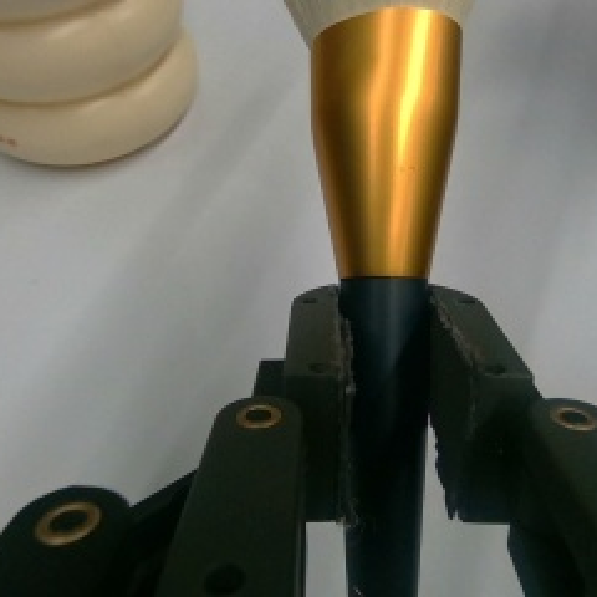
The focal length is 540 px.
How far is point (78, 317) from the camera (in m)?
0.198
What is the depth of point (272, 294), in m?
0.205
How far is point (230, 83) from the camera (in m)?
0.266
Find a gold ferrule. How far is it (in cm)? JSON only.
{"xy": [384, 55], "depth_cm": 8.4}
